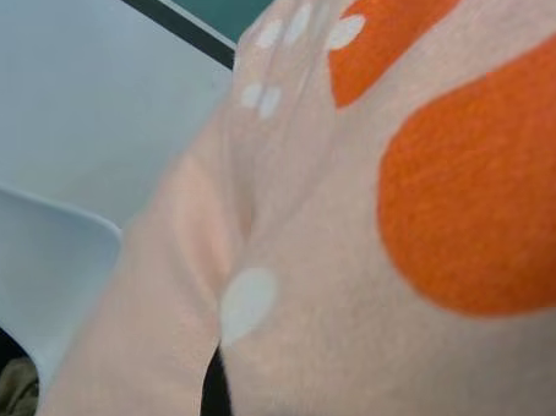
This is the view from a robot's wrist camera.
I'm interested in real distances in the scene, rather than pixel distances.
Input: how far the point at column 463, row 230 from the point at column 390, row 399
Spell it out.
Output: two centimetres
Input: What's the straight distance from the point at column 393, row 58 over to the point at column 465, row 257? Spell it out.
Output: three centimetres
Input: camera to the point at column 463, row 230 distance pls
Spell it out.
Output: six centimetres
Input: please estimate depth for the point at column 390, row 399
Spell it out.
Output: six centimetres
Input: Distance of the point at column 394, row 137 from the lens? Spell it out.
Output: six centimetres
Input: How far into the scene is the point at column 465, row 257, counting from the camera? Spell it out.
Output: six centimetres
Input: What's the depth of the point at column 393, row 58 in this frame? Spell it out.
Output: seven centimetres
